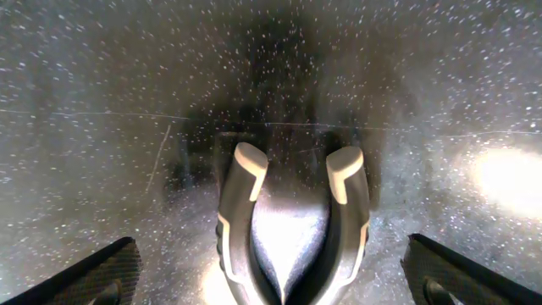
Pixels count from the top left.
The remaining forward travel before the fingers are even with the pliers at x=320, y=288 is 0.5 cm.
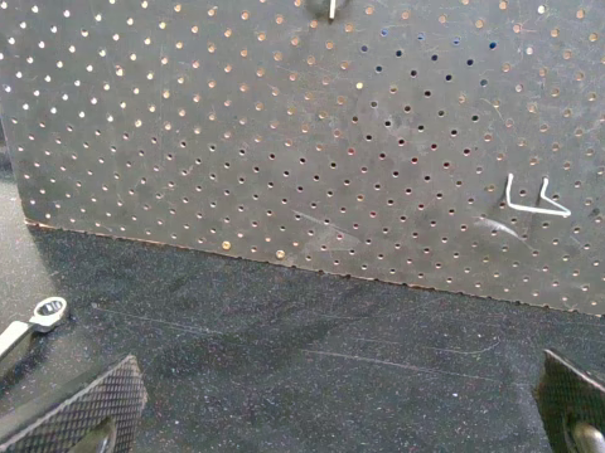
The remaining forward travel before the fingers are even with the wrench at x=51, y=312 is 16.1 cm.
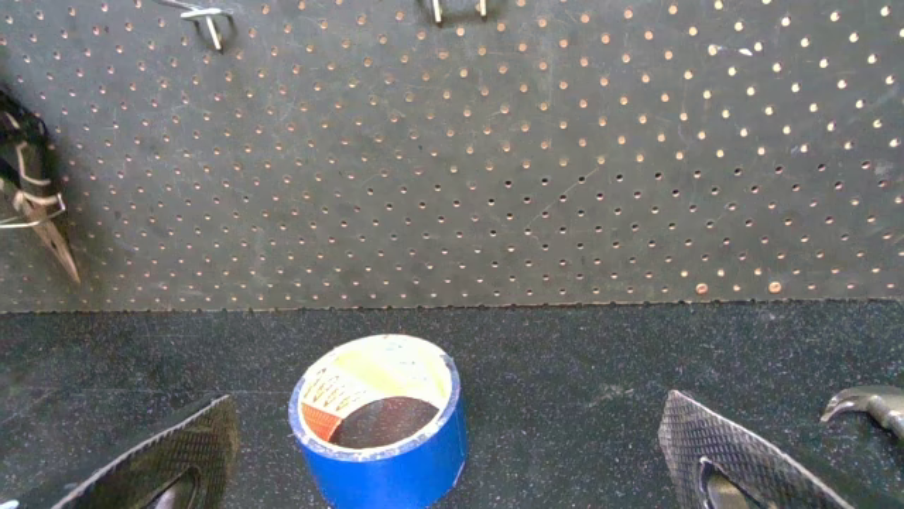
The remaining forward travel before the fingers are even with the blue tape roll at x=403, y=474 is 7.0 cm.
